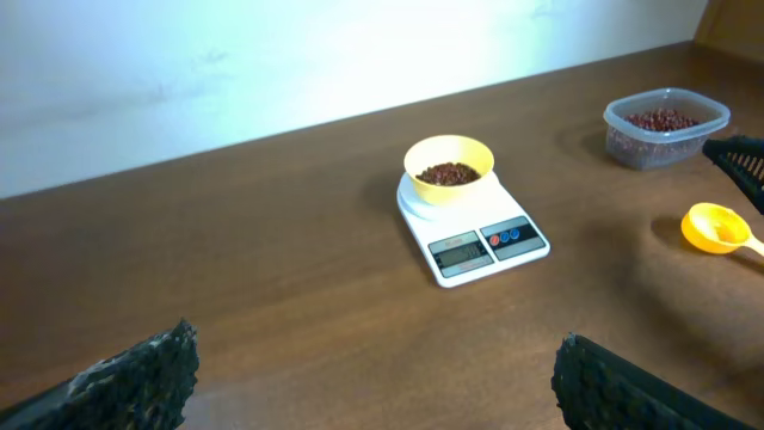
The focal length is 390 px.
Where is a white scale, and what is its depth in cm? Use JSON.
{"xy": [479, 237], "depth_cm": 50.3}
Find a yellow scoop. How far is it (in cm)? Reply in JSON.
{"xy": [714, 228], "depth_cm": 48.7}
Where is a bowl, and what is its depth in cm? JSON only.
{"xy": [447, 148], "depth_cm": 57.2}
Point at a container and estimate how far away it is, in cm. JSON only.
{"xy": [646, 149], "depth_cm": 56.6}
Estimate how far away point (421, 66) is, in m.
0.80
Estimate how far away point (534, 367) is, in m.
0.39
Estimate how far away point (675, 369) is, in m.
0.38
